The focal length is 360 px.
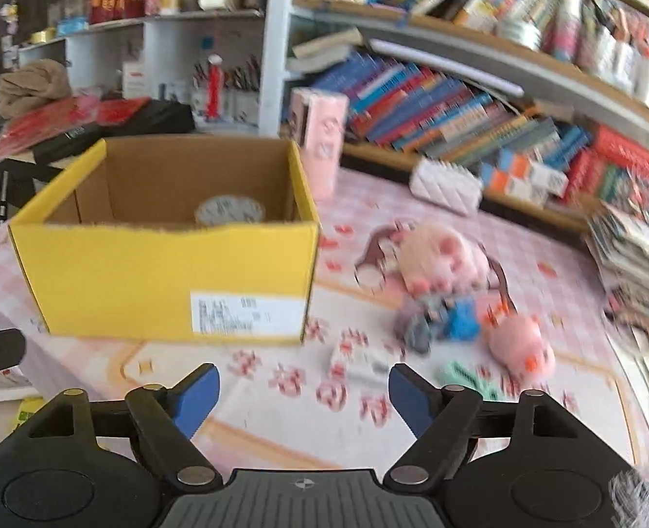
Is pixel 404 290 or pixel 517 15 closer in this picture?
pixel 404 290

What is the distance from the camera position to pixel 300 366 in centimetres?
28.6

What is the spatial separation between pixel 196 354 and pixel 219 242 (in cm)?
10.4

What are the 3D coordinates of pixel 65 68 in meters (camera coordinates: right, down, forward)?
(-0.830, -0.662, 0.838)

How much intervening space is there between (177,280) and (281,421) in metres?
0.126

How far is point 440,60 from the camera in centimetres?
58.7

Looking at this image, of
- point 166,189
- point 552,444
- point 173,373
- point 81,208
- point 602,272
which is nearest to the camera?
point 552,444

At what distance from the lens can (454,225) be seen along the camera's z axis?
56.1 cm

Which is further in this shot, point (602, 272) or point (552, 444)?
point (602, 272)

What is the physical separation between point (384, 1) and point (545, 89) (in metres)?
0.406

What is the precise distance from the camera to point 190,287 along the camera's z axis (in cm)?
25.1

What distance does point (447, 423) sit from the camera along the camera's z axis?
0.073 meters

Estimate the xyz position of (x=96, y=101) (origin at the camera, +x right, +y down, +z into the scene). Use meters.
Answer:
(-0.583, -0.433, 0.740)

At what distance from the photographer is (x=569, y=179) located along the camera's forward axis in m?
0.614

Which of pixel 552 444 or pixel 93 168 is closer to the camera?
pixel 552 444

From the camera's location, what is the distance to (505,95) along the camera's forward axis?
0.602m

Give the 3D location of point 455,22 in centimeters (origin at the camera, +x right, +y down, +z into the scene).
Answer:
(25.6, -46.2, 54.9)

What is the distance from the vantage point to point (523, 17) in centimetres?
49.3

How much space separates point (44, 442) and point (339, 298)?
0.323 metres

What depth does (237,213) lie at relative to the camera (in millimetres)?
396

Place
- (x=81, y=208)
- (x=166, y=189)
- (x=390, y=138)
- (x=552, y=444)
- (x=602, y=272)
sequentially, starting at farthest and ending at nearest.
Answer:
(x=390, y=138) > (x=602, y=272) > (x=166, y=189) > (x=81, y=208) > (x=552, y=444)

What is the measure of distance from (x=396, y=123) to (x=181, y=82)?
2.044 feet

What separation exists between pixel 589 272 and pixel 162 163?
697 millimetres
